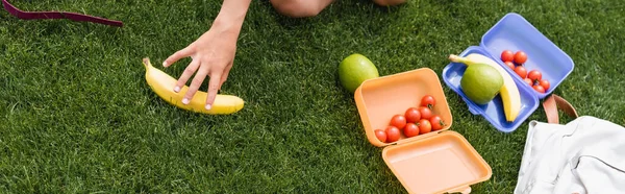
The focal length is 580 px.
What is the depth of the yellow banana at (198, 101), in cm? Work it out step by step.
Edges: (142, 63), (243, 107)
True size ≈ 41.0 cm
Size in pixels = sqrt((243 - 142)^2 + (107 - 63)^2) = 110 px
Distance from the camera = focal length * true size / size in pixels = 580 * 41.0 / 110 = 216.2 cm
